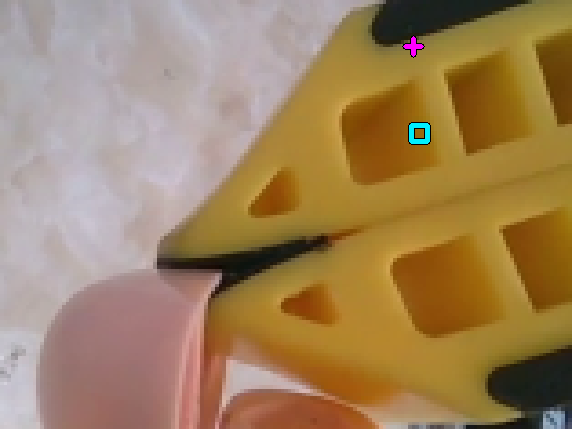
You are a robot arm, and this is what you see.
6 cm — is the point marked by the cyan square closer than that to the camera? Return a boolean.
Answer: false
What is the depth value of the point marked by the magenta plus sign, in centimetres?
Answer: ~9.6 cm
